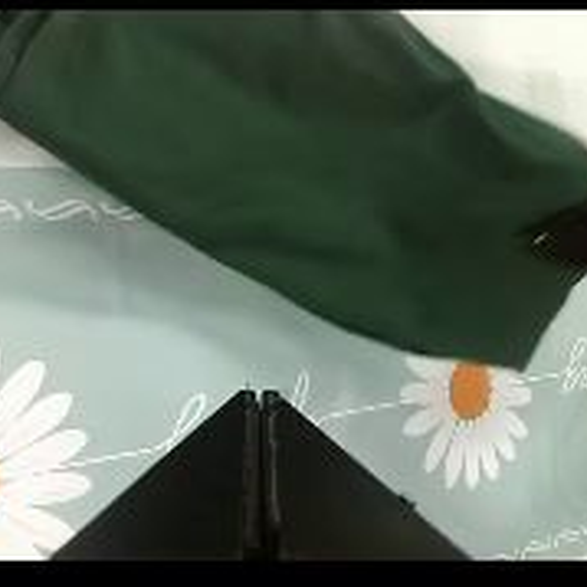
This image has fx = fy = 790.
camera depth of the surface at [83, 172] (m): 0.356
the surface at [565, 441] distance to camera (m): 0.548
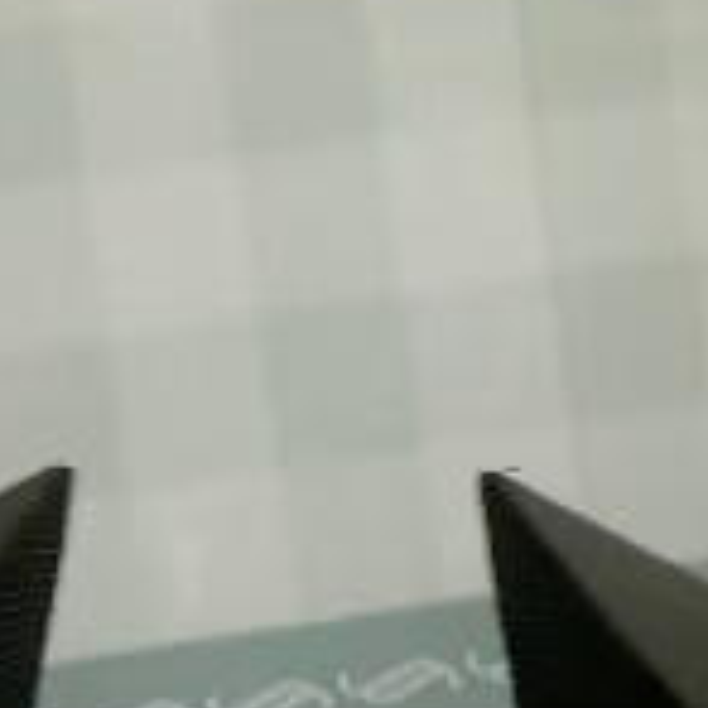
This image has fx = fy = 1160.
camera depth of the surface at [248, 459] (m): 0.310
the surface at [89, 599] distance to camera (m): 0.307
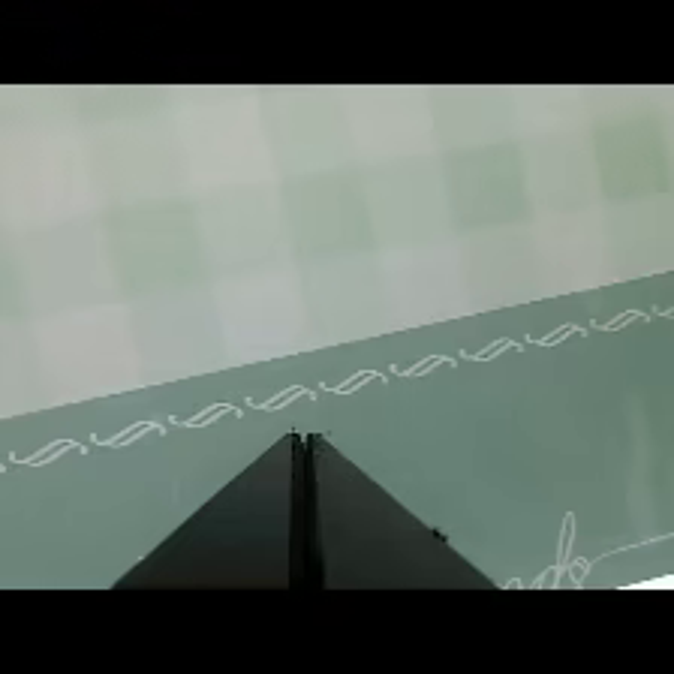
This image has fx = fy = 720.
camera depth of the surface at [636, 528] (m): 0.366
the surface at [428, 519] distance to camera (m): 0.347
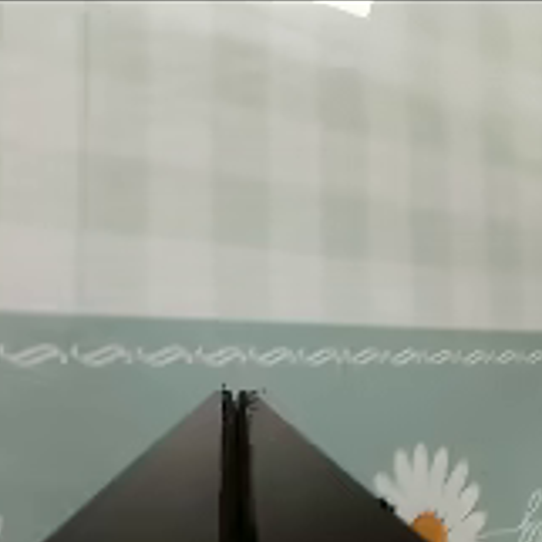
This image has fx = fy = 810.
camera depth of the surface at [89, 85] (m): 0.403
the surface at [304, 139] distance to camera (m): 0.487
